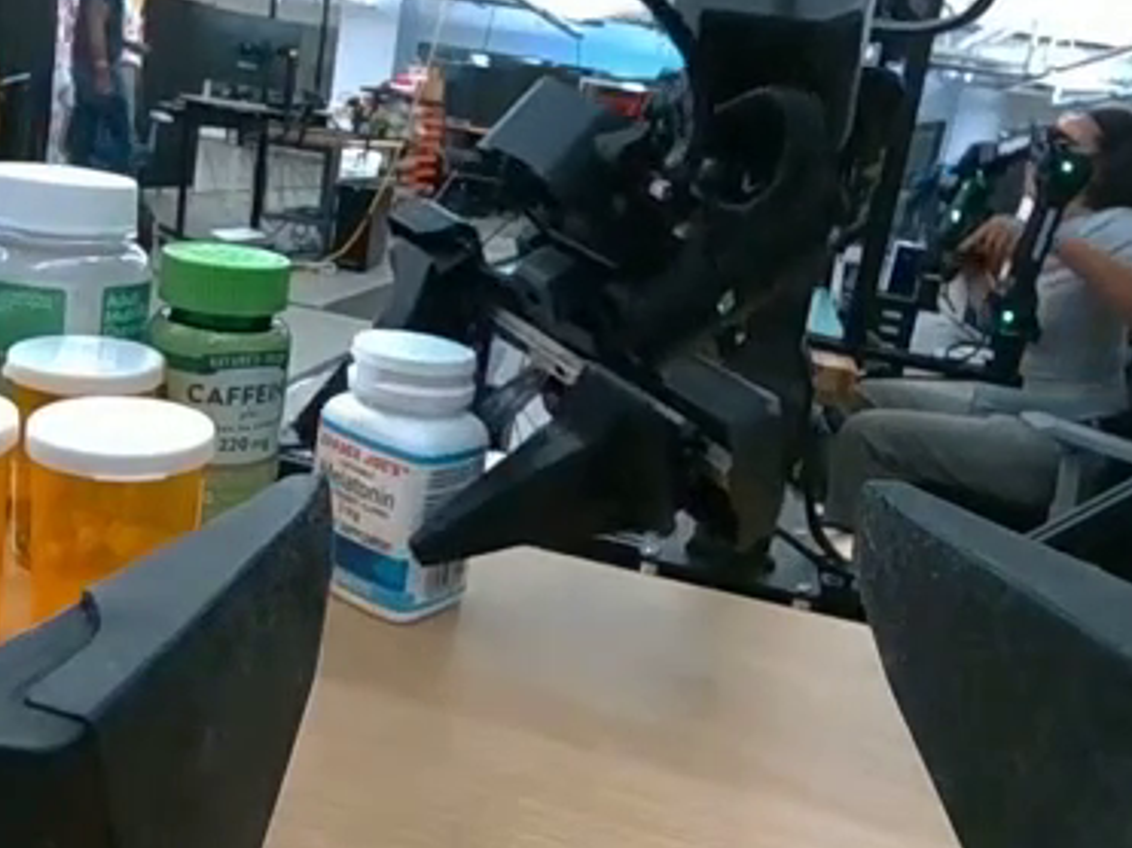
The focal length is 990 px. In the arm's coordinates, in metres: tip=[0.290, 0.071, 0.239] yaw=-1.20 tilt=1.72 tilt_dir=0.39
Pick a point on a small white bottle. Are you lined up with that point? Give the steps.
Small white bottle: at (401, 471)
Where the gripper would land if lowered vertically: below the picture
Error right in the picture ≈ -0.040 m
Error up in the picture ≈ 0.185 m
Picture right, in the arm's axes = (cos(yaw), sin(yaw)) = (cos(-1.20), sin(-1.20)) = (0.362, -0.932)
Picture up, in the arm's axes = (-sin(yaw), cos(yaw)) = (0.932, 0.362)
Move = error right × picture right + error up × picture up = -0.040 × (0.362, -0.932) + 0.185 × (0.932, 0.362) = (0.158, 0.104) m
Target = tip + move = (0.290, 0.071) + (0.158, 0.104) = (0.448, 0.175) m
Length of the move = √(0.158² + 0.104²) = 0.189 m
Lined up (within 0.02 m)? 0.189 ≥ 0.02, so no
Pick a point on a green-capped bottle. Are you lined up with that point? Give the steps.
Green-capped bottle: at (227, 349)
Where the gripper would land if lowered vertically: below the picture
Error right in the picture ≈ -0.106 m
Error up in the picture ≈ 0.221 m
Picture right, in the arm's axes = (cos(yaw), sin(yaw)) = (cos(-1.20), sin(-1.20)) = (0.362, -0.932)
Picture up, in the arm's axes = (-sin(yaw), cos(yaw)) = (0.932, 0.362)
Move = error right × picture right + error up × picture up = -0.106 × (0.362, -0.932) + 0.221 × (0.932, 0.362) = (0.168, 0.179) m
Target = tip + move = (0.290, 0.071) + (0.168, 0.179) = (0.458, 0.250) m
Length of the move = √(0.168² + 0.179²) = 0.245 m
Lined up (within 0.02 m)? 0.245 ≥ 0.02, so no
